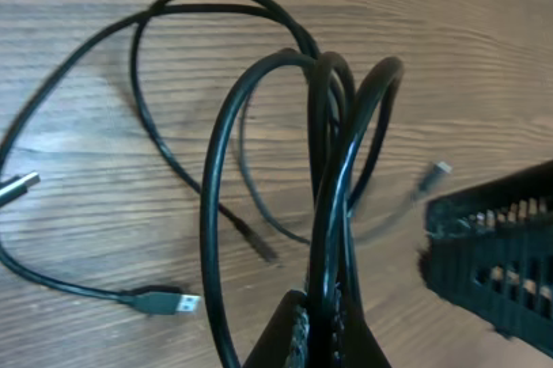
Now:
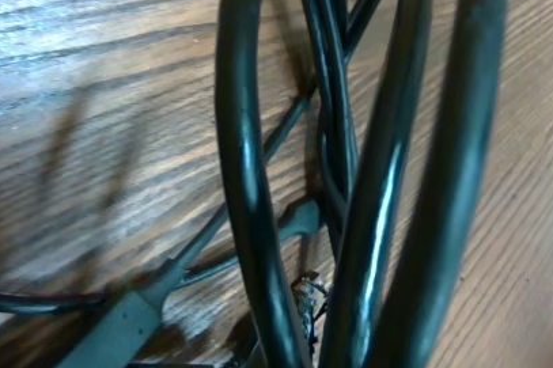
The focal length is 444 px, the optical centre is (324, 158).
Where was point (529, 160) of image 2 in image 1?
hidden
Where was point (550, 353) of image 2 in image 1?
out of view
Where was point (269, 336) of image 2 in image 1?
on the gripper
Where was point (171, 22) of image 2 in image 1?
[306, 165]
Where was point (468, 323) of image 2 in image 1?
[410, 352]
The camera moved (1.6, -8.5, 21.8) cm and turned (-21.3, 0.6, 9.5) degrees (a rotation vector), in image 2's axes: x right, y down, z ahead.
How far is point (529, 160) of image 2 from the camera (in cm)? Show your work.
In image 1: hidden, so can't triangulate
Depth by eye: about 28.2 cm
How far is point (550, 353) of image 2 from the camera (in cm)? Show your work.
In image 1: out of view, so can't triangulate
Depth by eye: about 31.6 cm
